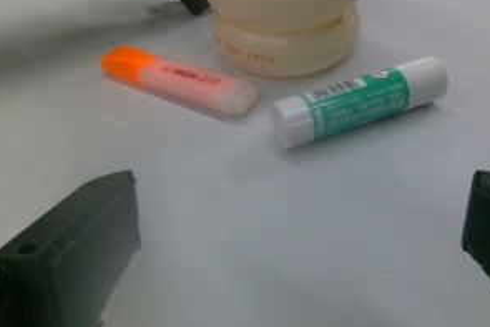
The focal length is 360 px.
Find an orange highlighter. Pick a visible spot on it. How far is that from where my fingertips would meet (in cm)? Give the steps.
Where the fingertips would meet: at (295, 188), depth ~ 11.2 cm
Orange highlighter: at (180, 80), depth ~ 22.3 cm
Forward = object depth - fingertip depth = 22.3 - 11.2 = 11.1 cm
Right of the fingertips ~ -6.2 cm
Down from the fingertips ~ -5.8 cm
Straight-line distance = sqrt(forward**2 + right**2 + down**2) = sqrt(11.1**2 + (-6.2)**2 + (-5.8)**2) = 14.0 cm
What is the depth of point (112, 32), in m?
0.30
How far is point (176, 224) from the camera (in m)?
0.17
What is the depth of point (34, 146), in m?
0.21
